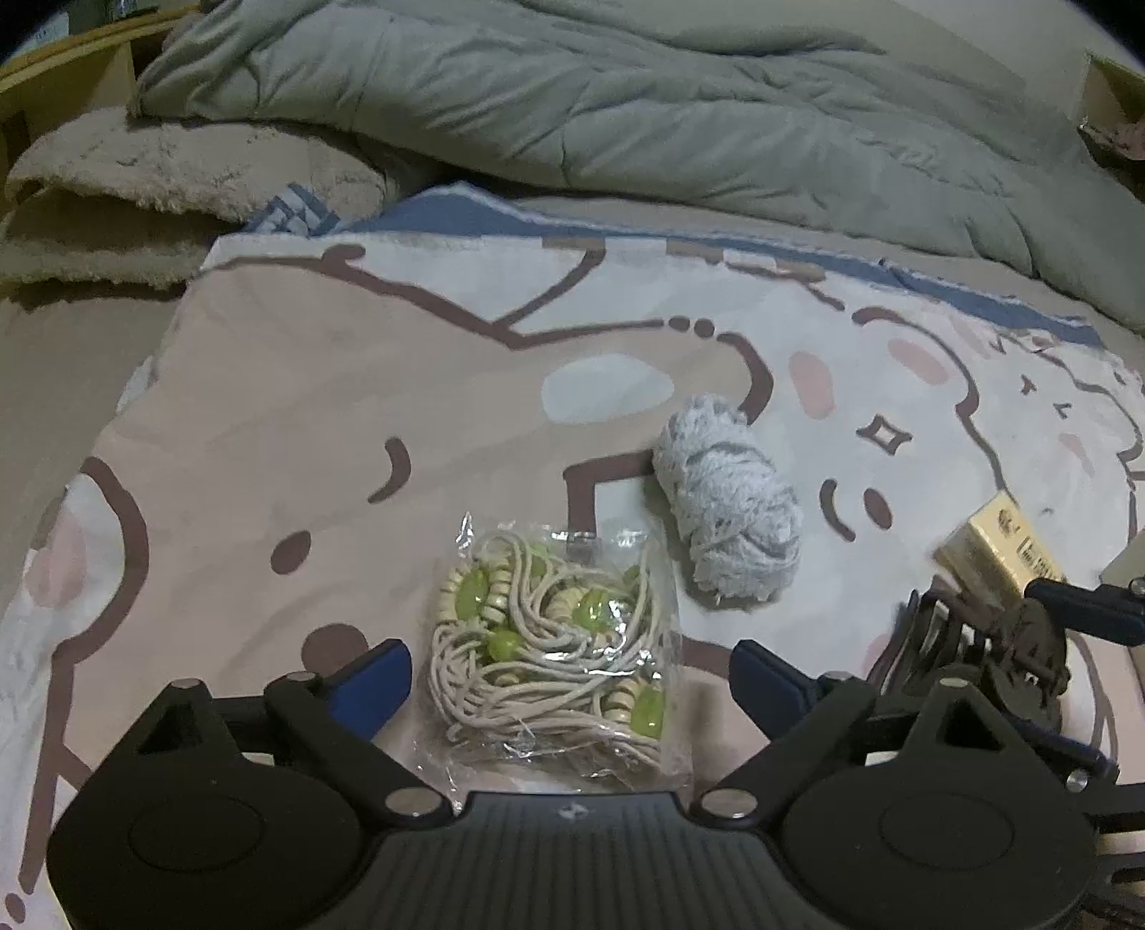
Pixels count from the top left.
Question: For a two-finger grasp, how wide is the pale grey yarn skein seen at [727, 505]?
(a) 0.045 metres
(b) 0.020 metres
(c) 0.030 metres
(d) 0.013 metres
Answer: a

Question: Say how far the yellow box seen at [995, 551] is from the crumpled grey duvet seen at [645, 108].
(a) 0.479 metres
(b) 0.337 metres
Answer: a

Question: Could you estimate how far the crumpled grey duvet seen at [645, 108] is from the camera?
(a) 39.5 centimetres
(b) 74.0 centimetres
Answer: a

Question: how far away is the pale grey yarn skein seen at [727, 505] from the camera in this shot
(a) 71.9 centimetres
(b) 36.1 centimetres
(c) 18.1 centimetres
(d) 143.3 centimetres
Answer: c

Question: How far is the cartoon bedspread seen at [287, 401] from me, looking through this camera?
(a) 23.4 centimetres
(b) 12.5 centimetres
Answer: a

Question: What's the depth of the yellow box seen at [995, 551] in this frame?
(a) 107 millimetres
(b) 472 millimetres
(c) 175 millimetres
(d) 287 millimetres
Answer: c

